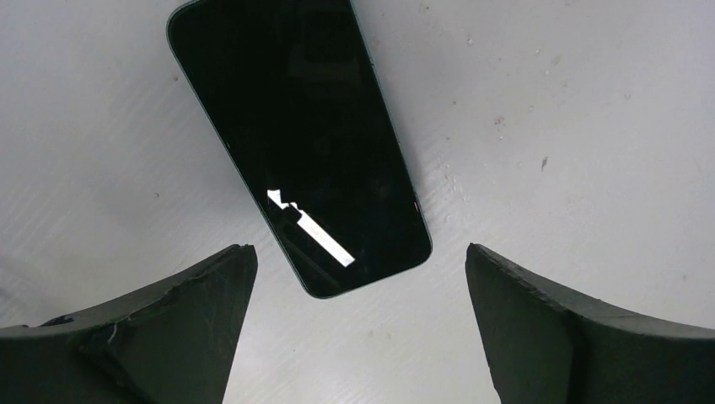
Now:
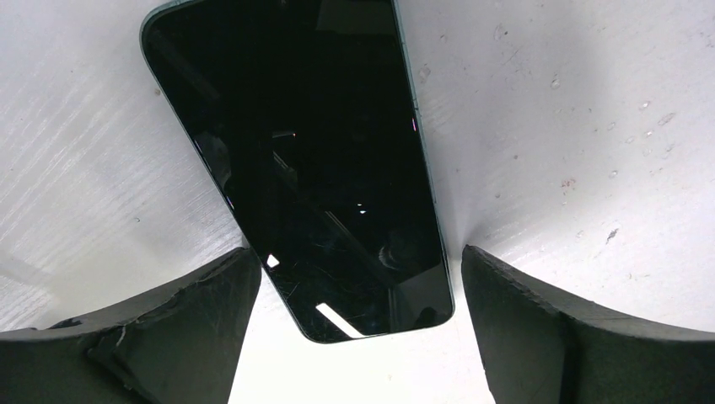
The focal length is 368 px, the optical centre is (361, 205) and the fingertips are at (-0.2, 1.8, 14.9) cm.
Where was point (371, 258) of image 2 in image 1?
[356, 202]
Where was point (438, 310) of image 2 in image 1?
[417, 248]
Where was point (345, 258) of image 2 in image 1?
[335, 205]
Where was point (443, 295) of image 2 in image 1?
[419, 230]
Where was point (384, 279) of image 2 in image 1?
[370, 221]
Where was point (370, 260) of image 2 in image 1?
[356, 204]
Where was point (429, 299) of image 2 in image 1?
[409, 236]
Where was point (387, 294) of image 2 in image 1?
[373, 236]
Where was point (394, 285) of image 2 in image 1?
[378, 226]
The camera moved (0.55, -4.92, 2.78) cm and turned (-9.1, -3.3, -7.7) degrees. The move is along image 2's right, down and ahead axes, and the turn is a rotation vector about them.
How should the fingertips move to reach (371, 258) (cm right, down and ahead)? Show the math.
Same point in image 1: (356, 202)
Lens distortion: small
With the camera's turn undone = (356, 202) rotated by (9.1, 3.3, 7.7) degrees = (382, 144)
Shift in y = 144 - 258 = -114 px
Pixels from centre = 144 - 205 = -61 px
Depth = (focal length * move down - pixels from centre * move ahead) / shift = (368 * (-4.92) - (-61) * 2.78) / (-114) = (-1810.56 - (-169.58)) / (-114) = -1640.98 / (-114) = 14.4 cm
Right of the camera = (x - centre x) * depth / focal length = (371 - 361) * 14.4 / 368 = 0.4 cm
Down from the camera = (y - centre y) * depth / focal length = (258 - 205) * 14.4 / 368 = 2.1 cm
Offset = (right, down, depth) - fingertips = (0.4, 2.1, 14.4) - (-0.2, 1.8, 14.9) = (0.6, 0.3, -0.5) cm
Between the fingers? yes
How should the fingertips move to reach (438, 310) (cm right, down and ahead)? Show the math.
Same point in image 1: (417, 248)
Lens distortion: small
With the camera's turn undone = (417, 248) rotated by (9.1, 3.3, 7.7) degrees = (436, 198)
Shift in y = 198 - 310 = -112 px
Pixels from centre = 198 - 205 = -7 px
Depth = (focal length * move down - pixels from centre * move ahead) / shift = (368 * (-4.92) - (-7) * 2.78) / (-112) = (-1810.56 - (-19.46)) / (-112) = -1791.1 / (-112) = 16.0 cm
Right of the camera = (x - centre x) * depth / focal length = (438 - 361) * 16.0 / 368 = 3.3 cm
Down from the camera = (y - centre y) * depth / focal length = (310 - 205) * 16.0 / 368 = 4.6 cm
Offset = (right, down, depth) - fingertips = (3.3, 4.6, 16.0) - (-0.2, 1.8, 14.9) = (3.5, 2.8, 1.1) cm
Between the fingers? no
